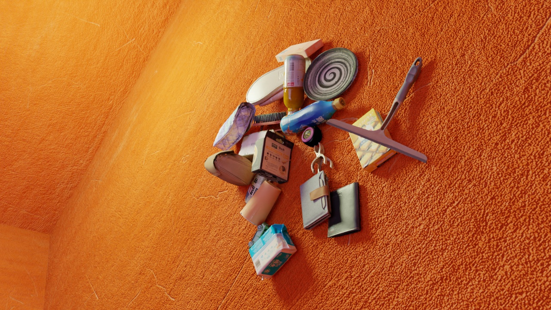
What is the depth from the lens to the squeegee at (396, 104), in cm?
93.0
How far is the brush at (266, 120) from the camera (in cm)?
129.2
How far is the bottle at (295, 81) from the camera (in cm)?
123.5
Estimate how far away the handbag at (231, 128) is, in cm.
140.0
